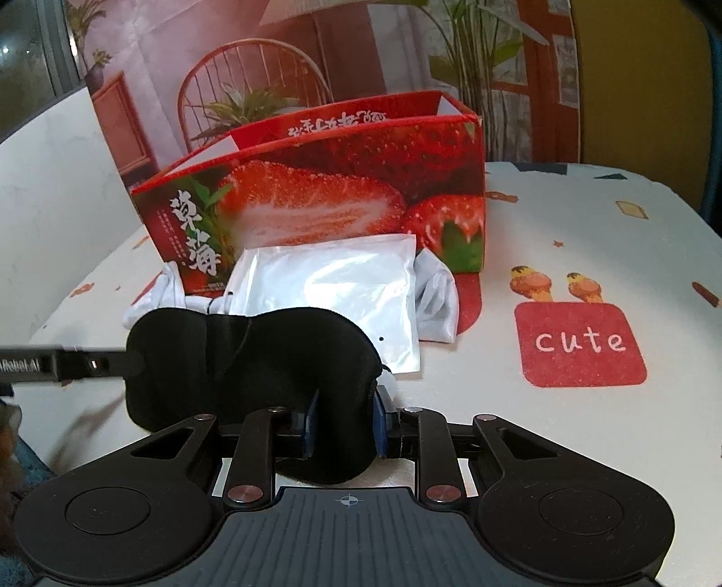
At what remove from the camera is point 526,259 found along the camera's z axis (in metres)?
0.264

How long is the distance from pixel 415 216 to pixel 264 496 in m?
0.223

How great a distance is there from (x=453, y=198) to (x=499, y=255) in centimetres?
8.6

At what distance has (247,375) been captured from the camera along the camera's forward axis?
0.529 ft

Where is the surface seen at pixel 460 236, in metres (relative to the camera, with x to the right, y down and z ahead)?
(0.090, -0.060, 0.244)

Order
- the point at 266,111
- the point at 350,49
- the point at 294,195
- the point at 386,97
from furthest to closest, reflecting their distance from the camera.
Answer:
the point at 266,111
the point at 350,49
the point at 386,97
the point at 294,195

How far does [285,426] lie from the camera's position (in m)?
0.095

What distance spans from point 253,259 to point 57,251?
46.08 inches

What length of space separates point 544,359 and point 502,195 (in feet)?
0.862

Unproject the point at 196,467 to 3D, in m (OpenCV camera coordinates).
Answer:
(-0.034, 0.035, 0.066)

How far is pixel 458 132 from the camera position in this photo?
0.624 ft

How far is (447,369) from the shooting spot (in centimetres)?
20.2

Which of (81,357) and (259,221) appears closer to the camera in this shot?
(81,357)

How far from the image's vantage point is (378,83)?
1.815 feet

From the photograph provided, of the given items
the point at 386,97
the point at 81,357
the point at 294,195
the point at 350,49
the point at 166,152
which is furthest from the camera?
the point at 166,152

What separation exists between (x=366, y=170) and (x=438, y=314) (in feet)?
0.364

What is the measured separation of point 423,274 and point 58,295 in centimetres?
132.4

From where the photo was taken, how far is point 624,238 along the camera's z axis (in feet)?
0.841

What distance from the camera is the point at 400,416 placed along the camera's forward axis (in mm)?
100

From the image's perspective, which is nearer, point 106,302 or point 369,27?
point 106,302

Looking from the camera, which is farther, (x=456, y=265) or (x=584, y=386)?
(x=456, y=265)

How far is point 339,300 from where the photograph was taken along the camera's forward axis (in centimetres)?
23.2

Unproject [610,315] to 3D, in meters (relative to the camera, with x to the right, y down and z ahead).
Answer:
(0.200, 0.001, 0.194)
